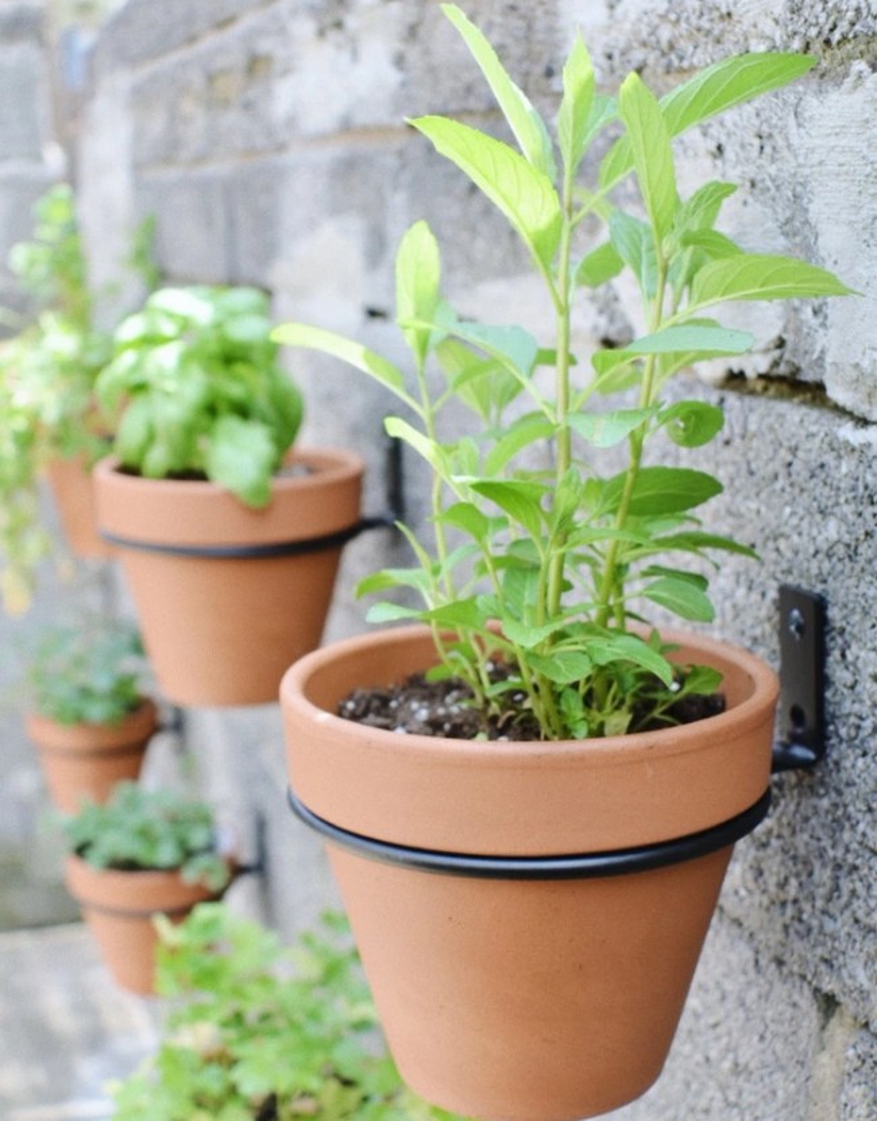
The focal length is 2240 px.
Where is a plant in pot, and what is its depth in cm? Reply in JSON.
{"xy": [220, 497], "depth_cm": 112.9}
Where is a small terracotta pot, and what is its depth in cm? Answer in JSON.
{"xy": [230, 571], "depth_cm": 114.7}
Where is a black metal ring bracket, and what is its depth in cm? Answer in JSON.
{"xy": [543, 865], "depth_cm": 73.3}
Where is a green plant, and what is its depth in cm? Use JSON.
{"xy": [571, 511], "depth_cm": 75.3}
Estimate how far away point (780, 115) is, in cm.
81.4
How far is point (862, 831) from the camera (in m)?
0.80
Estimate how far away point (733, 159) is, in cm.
85.0
